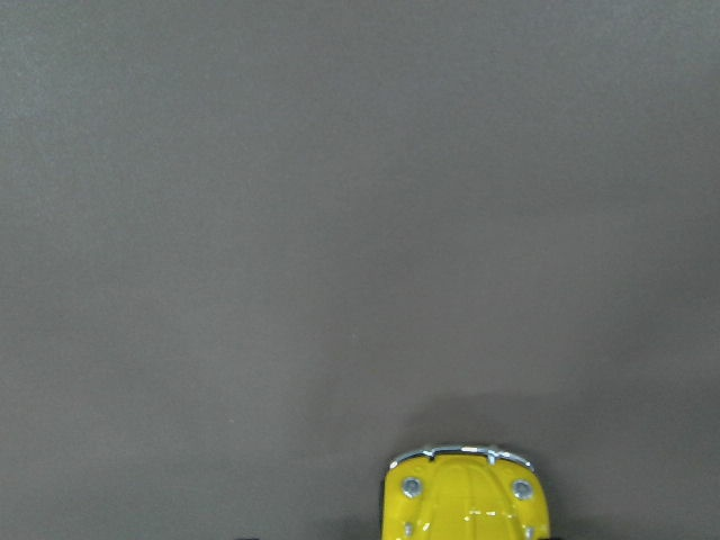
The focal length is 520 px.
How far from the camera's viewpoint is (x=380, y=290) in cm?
16.3

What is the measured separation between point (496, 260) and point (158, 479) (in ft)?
0.422

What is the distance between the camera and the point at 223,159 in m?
0.158

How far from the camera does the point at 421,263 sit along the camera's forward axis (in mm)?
162

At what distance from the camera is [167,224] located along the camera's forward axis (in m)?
0.159

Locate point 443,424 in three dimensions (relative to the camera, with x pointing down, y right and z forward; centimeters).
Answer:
(4.9, 2.7, 16.8)

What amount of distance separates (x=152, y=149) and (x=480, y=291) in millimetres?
109

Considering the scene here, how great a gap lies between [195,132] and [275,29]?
3.8 cm

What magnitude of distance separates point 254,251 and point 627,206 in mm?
116

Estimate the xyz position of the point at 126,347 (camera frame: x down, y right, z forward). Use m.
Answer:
(0.023, -0.073, 0.163)

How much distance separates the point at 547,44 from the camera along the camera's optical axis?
0.511 feet

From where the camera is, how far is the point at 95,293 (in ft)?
0.529

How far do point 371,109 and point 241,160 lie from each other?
42mm

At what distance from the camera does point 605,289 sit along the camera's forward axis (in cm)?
16.4

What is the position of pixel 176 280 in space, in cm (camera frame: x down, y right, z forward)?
(0.3, -5.7, 16.1)

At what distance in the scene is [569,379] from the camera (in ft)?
0.548

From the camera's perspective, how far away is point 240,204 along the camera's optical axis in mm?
159

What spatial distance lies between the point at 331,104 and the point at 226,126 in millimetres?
32
